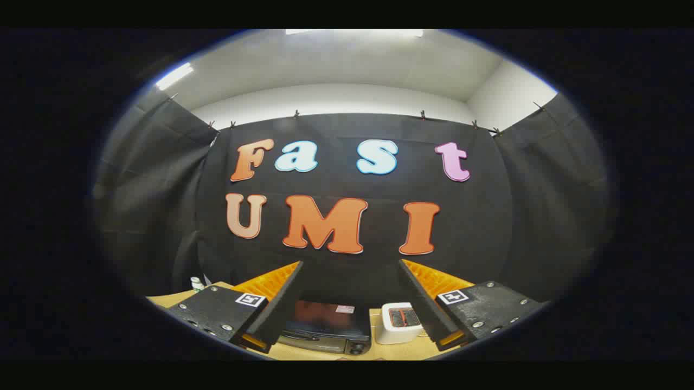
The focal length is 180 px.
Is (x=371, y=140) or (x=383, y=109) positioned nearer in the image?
(x=371, y=140)

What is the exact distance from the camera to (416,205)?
729 millimetres

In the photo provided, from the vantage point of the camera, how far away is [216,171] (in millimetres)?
868

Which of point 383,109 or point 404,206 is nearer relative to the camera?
point 404,206

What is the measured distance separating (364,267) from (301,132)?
81.4cm

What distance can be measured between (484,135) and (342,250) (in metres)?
1.08

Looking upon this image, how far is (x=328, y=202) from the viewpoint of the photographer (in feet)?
2.51

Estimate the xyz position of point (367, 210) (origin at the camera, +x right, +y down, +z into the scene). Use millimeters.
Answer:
(68, 40, 744)

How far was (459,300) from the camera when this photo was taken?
0.07 m

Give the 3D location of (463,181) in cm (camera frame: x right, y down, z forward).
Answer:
(53.4, -11.5, 72.6)

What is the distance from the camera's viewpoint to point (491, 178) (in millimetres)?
711

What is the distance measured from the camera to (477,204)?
2.303ft

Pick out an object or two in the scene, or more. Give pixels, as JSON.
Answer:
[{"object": "pale wooden table", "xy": [303, 353]}]

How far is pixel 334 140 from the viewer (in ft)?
2.68

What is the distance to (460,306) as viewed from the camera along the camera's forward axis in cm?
6.2

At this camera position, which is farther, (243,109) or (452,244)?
(243,109)

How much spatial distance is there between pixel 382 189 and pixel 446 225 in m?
0.34

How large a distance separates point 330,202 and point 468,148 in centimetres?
77.9
